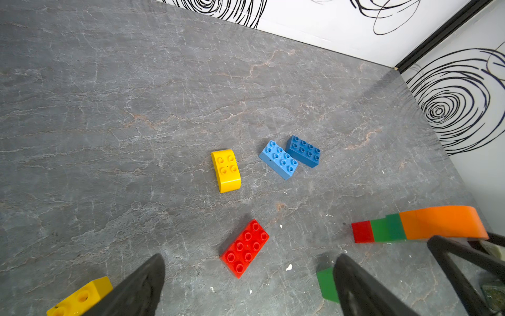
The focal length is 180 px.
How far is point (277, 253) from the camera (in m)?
0.259
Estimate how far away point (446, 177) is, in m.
0.500
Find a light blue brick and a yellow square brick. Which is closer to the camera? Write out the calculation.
Light blue brick: at (274, 156), depth: about 29.8 cm
Yellow square brick: at (223, 157), depth: about 26.9 cm
Comparison: 26.9 < 29.8
Closer to the camera: yellow square brick
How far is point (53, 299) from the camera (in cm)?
17.0
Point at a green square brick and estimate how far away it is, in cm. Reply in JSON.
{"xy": [395, 226], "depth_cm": 24.8}
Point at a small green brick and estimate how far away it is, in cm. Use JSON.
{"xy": [325, 275], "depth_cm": 25.3}
